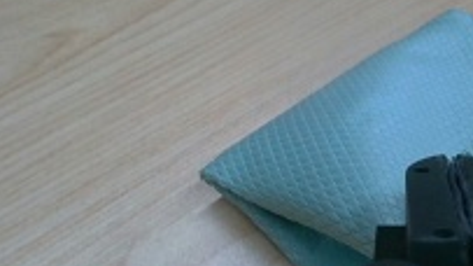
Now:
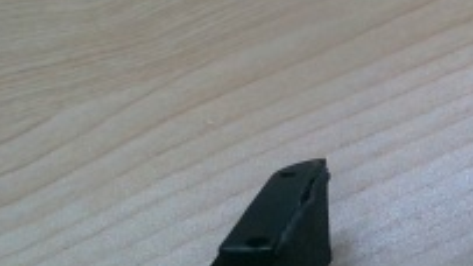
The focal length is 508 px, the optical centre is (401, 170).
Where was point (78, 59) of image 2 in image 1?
out of view
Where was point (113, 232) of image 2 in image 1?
out of view
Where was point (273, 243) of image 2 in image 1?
on the gripper
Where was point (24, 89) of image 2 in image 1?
out of view
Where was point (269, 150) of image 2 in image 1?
out of view
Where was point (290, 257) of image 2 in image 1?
on the gripper
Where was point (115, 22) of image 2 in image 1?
out of view
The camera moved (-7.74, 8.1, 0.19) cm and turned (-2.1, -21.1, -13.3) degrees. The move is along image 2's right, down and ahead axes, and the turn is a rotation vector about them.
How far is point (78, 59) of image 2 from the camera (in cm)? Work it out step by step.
In image 1: out of view, so can't triangulate
Depth by eye ≈ 13.9 cm
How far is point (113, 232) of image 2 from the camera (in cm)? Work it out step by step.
In image 1: out of view, so can't triangulate
Depth by eye ≈ 11.2 cm
